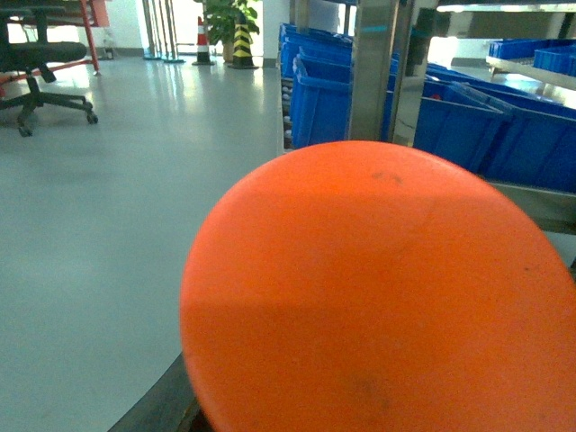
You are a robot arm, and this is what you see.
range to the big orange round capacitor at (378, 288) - 6.5 centimeters.
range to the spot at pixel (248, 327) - 6.4 centimeters.
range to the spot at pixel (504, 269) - 6.7 centimeters.
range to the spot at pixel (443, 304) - 6.4 centimeters.
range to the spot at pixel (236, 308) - 6.5 centimeters.
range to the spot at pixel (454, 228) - 7.1 centimeters.
